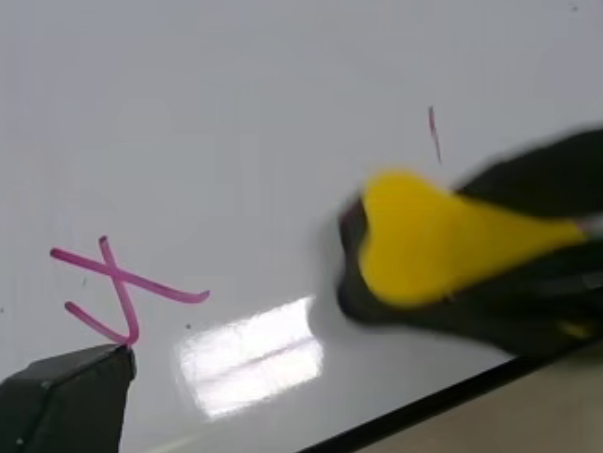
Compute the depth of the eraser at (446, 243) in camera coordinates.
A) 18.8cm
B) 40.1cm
A) 18.8cm
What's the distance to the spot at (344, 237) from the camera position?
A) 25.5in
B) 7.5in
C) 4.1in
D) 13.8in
B) 7.5in
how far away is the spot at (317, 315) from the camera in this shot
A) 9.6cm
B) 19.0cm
B) 19.0cm
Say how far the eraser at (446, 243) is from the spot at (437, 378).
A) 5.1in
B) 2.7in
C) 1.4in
C) 1.4in
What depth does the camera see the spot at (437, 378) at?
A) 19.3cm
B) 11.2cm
A) 19.3cm
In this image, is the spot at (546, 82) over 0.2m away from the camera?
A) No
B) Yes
B) Yes
